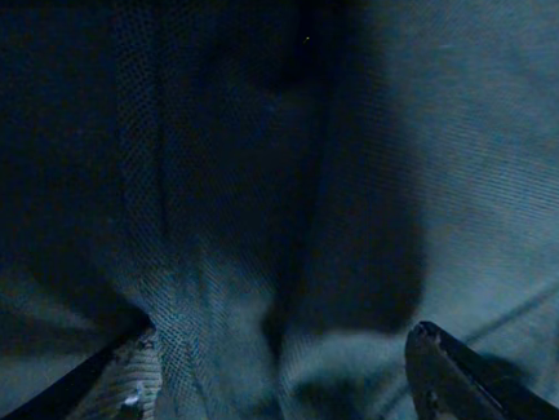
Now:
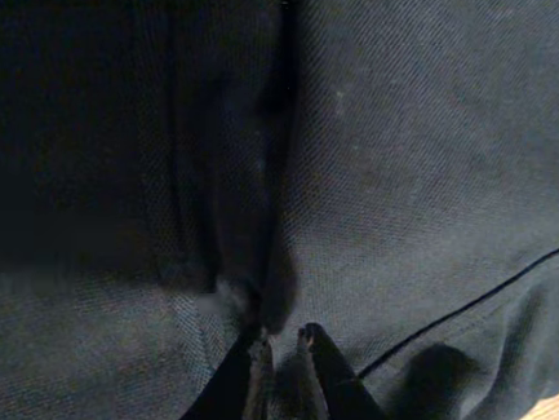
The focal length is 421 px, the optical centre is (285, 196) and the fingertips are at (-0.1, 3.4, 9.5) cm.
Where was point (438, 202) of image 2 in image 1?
[489, 189]
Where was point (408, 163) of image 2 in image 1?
[458, 142]
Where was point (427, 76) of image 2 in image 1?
[484, 41]
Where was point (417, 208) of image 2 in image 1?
[466, 195]
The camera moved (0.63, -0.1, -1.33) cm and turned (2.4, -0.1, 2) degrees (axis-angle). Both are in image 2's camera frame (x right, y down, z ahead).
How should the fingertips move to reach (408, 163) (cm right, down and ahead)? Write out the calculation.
Same point in image 1: (458, 142)
Lens distortion: small
Without the rotation = (458, 142) rotated by (-2.4, 0.1, -2) degrees = (456, 154)
Parallax in x = 456 − 408 = 48 px
Pixels from centre = 456 − 285 = 171 px
Depth = (focal length × move right − pixels from centre × move ahead) / parallax = (421 × 0.63 − 171 × (-1.33)) / 48 = (265.23 − (-227.43)) / 48 = 492.66 / 48 = 10.3 cm
Right of the camera = (x − centre x) × depth / focal length = (408 − 285) × 10.3 / 421 = 3.0 cm
Down from the camera = (y − centre y) × depth / focal length = (163 − 196) × 10.3 / 421 = -0.8 cm
From the fingertips = (right, down, depth) − fingertips = (3.0, -0.8, 10.3) − (-0.1, 3.4, 9.5) = (3.1, -4.2, 0.8) cm
If I closed now, would that point be between the fingertips? no
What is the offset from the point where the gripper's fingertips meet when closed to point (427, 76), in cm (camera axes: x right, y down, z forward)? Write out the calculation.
Same point in image 1: (484, 41)
Lens distortion: small
Without the rotation = (484, 41) rotated by (-2.4, 0.1, -2) degrees = (477, 54)
Parallax in x = 477 − 427 = 50 px
Pixels from centre = 477 − 285 = 192 px
Depth = (focal length × move right − pixels from centre × move ahead) / parallax = (421 × 0.63 − 192 × (-1.33)) / 50 = (265.23 − (-255.36)) / 50 = 520.59 / 50 = 10.4 cm
Right of the camera = (x − centre x) × depth / focal length = (427 − 285) × 10.4 / 421 = 3.5 cm
Down from the camera = (y − centre y) × depth / focal length = (76 − 196) × 10.4 / 421 = -3.0 cm
From the fingertips = (right, down, depth) − fingertips = (3.5, -3.0, 10.4) − (-0.1, 3.4, 9.5) = (3.6, -6.4, 0.9) cm
If I closed now, would that point be between the fingertips? no
